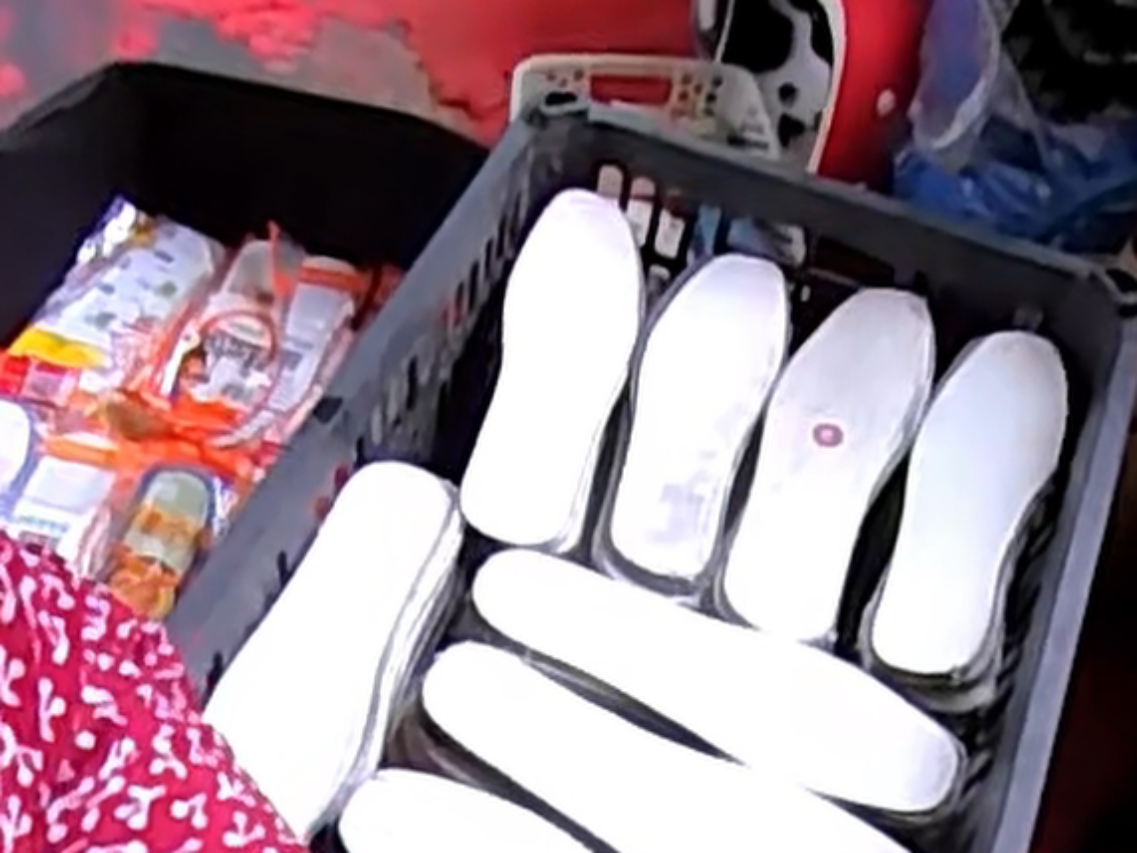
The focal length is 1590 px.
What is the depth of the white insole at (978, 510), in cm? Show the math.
Edges: (1026, 331), (911, 684)
Actual size ≈ 18.1 cm
Size in pixels = √((1026 − 911)² + (684 − 331)²) = 371 px
Distance = focal length × actual size / size in pixels = 1590 × 18.1 / 371 = 77.6 cm
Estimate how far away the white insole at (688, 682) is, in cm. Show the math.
Edges: (473, 580), (962, 780)
Actual size ≈ 23.7 cm
Size in pixels = √((962 − 473)² + (780 − 580)²) = 528 px
Distance = focal length × actual size / size in pixels = 1590 × 23.7 / 528 = 71.4 cm
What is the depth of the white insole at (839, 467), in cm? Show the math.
Edges: (892, 289), (759, 630)
Actual size ≈ 18.4 cm
Size in pixels = √((892 − 759)² + (630 − 289)²) = 366 px
Distance = focal length × actual size / size in pixels = 1590 × 18.4 / 366 = 79.9 cm
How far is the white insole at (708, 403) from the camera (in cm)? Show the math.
Edges: (751, 256), (636, 580)
Actual size ≈ 17.5 cm
Size in pixels = √((751 − 636)² + (580 − 256)²) = 344 px
Distance = focal length × actual size / size in pixels = 1590 × 17.5 / 344 = 80.9 cm
